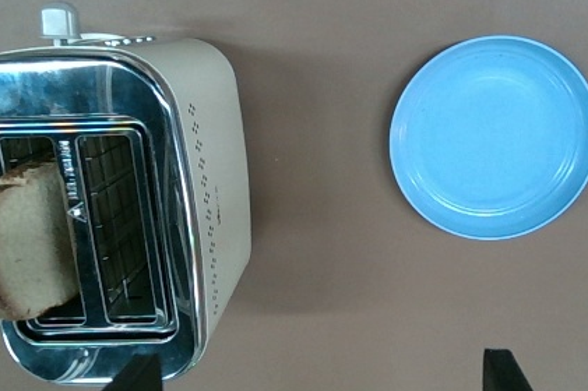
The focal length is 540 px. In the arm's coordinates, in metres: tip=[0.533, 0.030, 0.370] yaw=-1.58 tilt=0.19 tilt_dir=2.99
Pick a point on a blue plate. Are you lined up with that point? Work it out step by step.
Blue plate: pixel (497, 123)
Going straight down, the gripper lands at: (360, 113)
Gap right in the picture ~ 0.134 m
Gap up in the picture ~ -0.010 m
Picture right, in the arm's axes = (cos(yaw), sin(yaw)) = (cos(-1.58), sin(-1.58)) = (-0.009, -1.000)
Picture up, in the arm's axes = (-sin(yaw), cos(yaw)) = (1.000, -0.009)
Move = gap right * picture right + gap up * picture up = 0.134 * (-0.009, -1.000) + (-0.010) * (1.000, -0.009) = (-0.011, -0.134) m
New position = tip + move = (0.533, 0.030) + (-0.011, -0.134) = (0.522, -0.104) m
Length of the move = sqrt((-0.011)**2 + (-0.134)**2) = 0.134 m
Lined up (within 0.02 m)? 0.134 >= 0.02, so no
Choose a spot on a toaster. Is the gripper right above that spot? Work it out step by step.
Toaster: pixel (134, 116)
Going straight down, the gripper lands at: (360, 113)
Gap right in the picture ~ -0.139 m
Gap up in the picture ~ 0.037 m
Picture right, in the arm's axes = (cos(yaw), sin(yaw)) = (cos(-1.58), sin(-1.58)) = (-0.009, -1.000)
Picture up, in the arm's axes = (-sin(yaw), cos(yaw)) = (1.000, -0.009)
Move = gap right * picture right + gap up * picture up = -0.139 * (-0.009, -1.000) + 0.037 * (1.000, -0.009) = (0.038, 0.139) m
New position = tip + move = (0.533, 0.030) + (0.038, 0.139) = (0.571, 0.169) m
Length of the move = sqrt(0.038**2 + 0.139**2) = 0.144 m
Lined up (within 0.02 m)? 0.144 >= 0.02, so no
